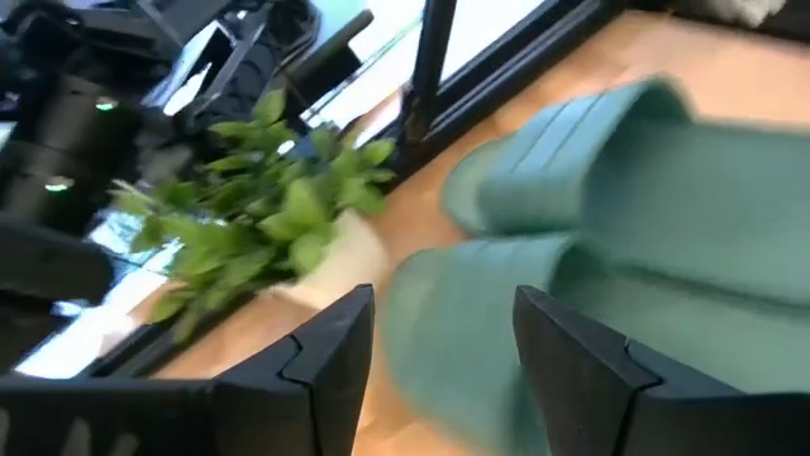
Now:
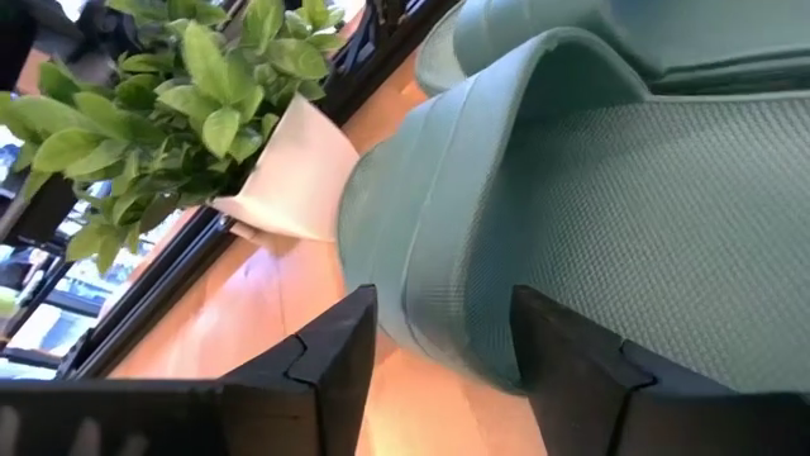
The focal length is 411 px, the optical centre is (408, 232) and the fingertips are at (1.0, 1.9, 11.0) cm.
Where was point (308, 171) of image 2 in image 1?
[348, 264]
